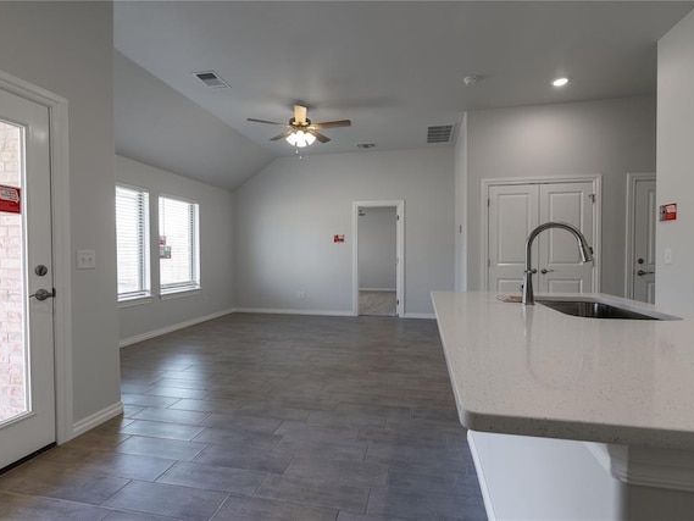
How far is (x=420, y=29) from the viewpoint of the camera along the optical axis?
107 inches

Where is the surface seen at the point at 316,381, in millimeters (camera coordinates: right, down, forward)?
(-276, 1114, 3215)

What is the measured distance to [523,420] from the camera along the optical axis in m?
0.51

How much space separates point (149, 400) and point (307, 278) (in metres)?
3.93

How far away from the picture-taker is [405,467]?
75.4 inches

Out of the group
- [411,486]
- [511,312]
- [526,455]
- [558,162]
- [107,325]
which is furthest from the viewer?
[558,162]

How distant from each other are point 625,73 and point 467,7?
2.06 metres

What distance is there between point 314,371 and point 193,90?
3.28 metres

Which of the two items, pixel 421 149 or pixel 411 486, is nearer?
pixel 411 486

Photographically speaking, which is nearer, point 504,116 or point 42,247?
point 42,247

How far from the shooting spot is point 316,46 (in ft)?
9.78

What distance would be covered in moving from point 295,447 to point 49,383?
152cm

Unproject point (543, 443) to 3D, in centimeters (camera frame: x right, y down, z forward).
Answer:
(59, 55, 102)

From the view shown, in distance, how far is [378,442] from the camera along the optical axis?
218 centimetres

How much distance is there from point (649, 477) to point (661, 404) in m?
0.11

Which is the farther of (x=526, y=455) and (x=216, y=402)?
(x=216, y=402)

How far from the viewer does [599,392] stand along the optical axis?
1.94ft

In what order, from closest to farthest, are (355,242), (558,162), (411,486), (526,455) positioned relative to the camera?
(526,455)
(411,486)
(558,162)
(355,242)

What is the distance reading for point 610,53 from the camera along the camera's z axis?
9.84ft

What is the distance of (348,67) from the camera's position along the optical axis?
10.9ft

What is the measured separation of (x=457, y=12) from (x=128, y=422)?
12.3 feet

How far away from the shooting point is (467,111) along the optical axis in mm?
4263

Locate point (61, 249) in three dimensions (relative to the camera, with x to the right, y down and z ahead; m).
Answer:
(-1.76, -0.07, 2.21)
